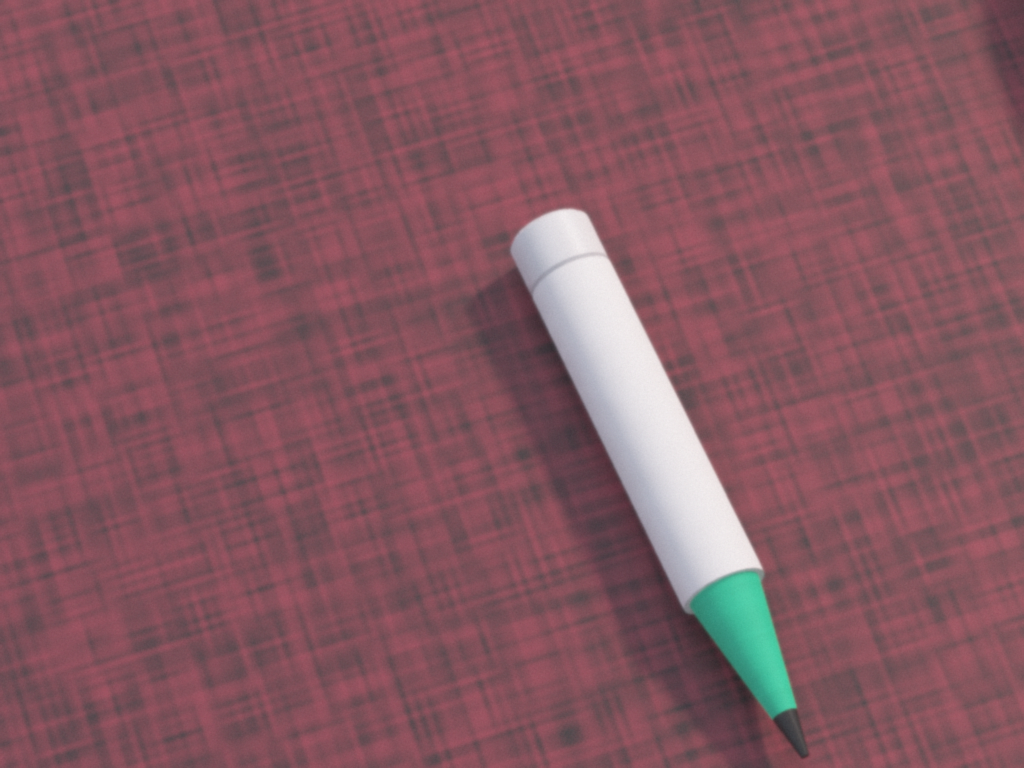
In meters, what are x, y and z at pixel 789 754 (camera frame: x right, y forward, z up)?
(0.052, 0.756, -0.069)

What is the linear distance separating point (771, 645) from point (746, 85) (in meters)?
0.126

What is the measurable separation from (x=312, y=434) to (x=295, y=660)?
47 millimetres

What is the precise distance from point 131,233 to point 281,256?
30mm

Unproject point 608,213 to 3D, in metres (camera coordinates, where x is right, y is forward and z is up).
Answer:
(0.019, 0.804, 0.034)

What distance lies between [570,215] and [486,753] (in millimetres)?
107

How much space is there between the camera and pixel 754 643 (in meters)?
0.751

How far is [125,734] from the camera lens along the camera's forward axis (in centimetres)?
75.8

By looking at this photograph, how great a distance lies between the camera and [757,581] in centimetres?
75.8

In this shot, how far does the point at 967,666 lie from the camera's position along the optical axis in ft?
2.504

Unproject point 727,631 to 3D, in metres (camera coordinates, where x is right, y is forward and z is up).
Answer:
(0.040, 0.753, -0.046)

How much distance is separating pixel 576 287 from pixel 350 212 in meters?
0.053

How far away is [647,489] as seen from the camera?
763 mm

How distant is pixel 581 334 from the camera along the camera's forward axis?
776 mm

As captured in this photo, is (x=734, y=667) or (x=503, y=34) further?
(x=503, y=34)

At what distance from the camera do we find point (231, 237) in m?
0.802

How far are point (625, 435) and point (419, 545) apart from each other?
4.5cm

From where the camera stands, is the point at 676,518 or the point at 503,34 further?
the point at 503,34

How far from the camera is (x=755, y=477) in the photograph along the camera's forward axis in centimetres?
78.0

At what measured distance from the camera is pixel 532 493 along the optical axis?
77.9 cm
